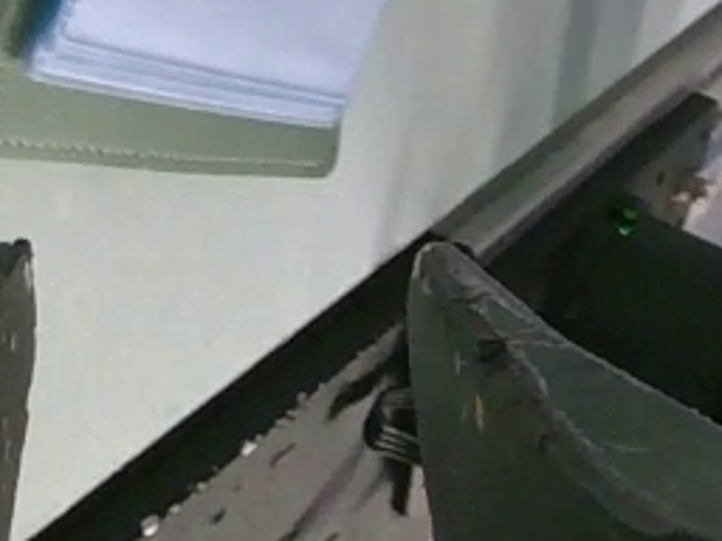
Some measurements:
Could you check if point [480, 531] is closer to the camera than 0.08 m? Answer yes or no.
No
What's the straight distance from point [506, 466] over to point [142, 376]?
0.15 m
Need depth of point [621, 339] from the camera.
0.39 m
